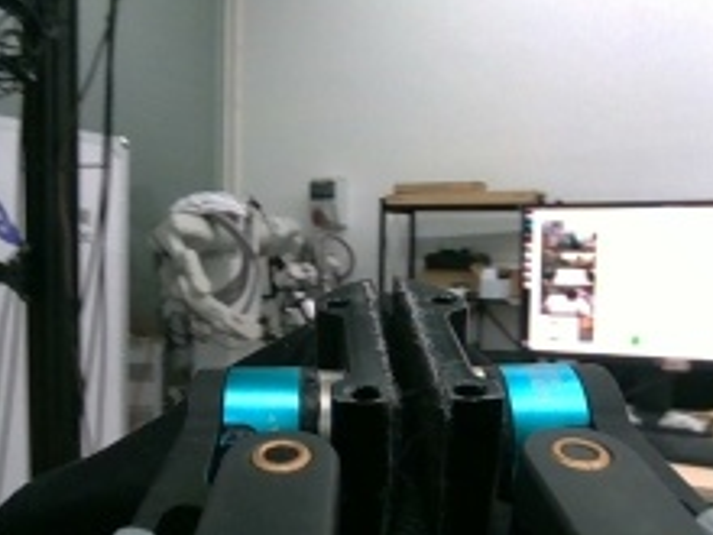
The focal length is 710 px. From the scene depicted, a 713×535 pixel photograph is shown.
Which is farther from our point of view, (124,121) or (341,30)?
(341,30)

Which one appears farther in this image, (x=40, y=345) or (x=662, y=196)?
(x=662, y=196)

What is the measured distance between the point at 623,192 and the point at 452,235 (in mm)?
773

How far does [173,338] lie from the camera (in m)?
3.19

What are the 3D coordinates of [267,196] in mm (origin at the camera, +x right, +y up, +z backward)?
(-490, 383, -3836)

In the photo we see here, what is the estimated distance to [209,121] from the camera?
380.7 centimetres

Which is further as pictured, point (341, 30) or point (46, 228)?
point (341, 30)

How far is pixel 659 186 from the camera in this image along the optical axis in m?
2.94

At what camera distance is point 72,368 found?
1.38m

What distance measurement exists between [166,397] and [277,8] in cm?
213.2

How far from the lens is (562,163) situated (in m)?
3.11

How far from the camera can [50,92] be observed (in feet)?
4.29

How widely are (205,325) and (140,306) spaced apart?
0.54 m

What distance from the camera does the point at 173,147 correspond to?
356.1 cm

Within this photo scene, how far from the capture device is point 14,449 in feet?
6.17

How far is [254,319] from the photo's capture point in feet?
9.82

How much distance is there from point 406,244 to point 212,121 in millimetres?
1277

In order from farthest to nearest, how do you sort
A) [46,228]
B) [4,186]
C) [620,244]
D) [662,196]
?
[662,196], [4,186], [620,244], [46,228]

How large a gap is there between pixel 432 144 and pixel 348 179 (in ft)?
1.56

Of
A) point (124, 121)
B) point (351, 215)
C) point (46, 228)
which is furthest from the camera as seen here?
point (351, 215)

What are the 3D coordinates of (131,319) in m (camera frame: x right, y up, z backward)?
(-1.083, -0.250, -3.309)

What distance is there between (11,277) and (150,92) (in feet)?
7.51

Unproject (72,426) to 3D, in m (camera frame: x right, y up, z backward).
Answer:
(-0.577, -0.323, -1.380)
